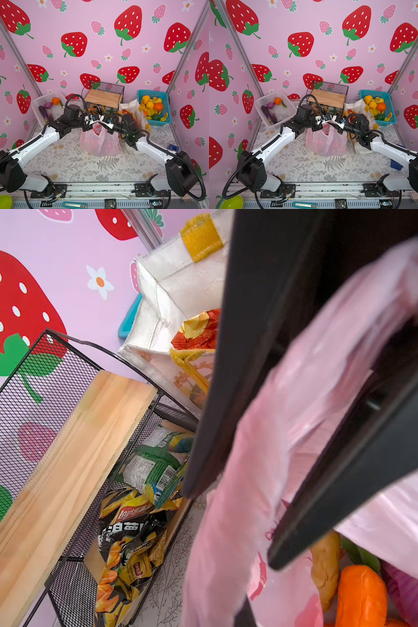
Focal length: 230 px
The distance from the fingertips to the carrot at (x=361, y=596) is 205 millimeters.
